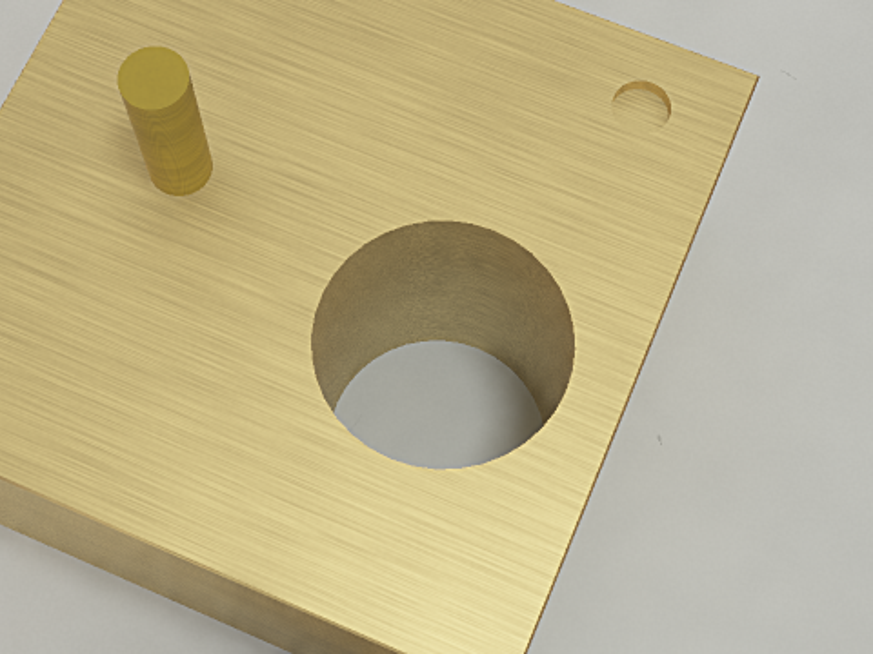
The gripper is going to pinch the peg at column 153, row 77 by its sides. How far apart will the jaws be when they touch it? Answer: about 1.2 centimeters
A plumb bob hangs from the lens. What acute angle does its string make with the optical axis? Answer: about 20°
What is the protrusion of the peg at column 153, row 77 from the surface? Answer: about 3.5 centimeters
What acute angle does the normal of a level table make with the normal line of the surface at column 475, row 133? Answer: about 0°
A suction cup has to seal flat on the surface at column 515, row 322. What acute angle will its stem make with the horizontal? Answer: about 0°
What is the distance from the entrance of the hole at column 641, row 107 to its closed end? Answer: about 0.3 centimeters
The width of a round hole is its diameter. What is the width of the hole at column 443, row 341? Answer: about 4.8 centimeters
